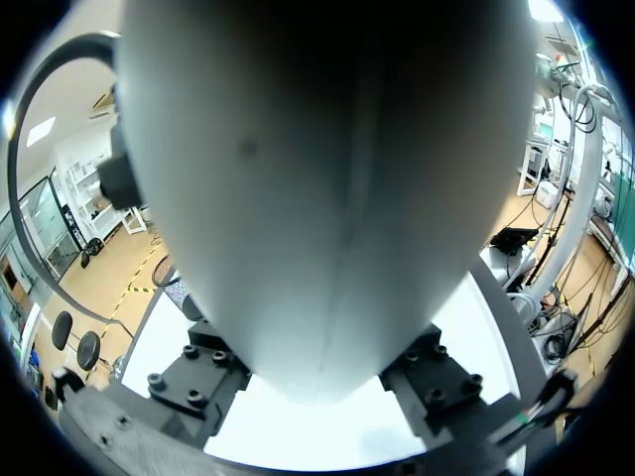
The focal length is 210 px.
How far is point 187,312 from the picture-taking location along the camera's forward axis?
27.6 centimetres

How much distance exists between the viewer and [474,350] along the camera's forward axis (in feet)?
0.56

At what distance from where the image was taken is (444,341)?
0.20 metres

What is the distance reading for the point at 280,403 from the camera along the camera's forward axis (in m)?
0.17

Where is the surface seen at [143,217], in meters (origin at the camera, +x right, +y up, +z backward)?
(-2.831, 0.217, -2.564)

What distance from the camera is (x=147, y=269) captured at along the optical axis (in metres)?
1.71

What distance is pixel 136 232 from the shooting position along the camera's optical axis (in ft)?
8.61

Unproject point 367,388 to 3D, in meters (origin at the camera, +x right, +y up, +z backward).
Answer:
(0.056, -0.173, -0.178)

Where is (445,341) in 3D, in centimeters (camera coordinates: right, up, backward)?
(16.0, -13.8, -19.8)

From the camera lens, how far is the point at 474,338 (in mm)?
186

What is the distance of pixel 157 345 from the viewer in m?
0.24

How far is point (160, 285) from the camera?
231 mm

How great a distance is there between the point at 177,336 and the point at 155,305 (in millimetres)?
120
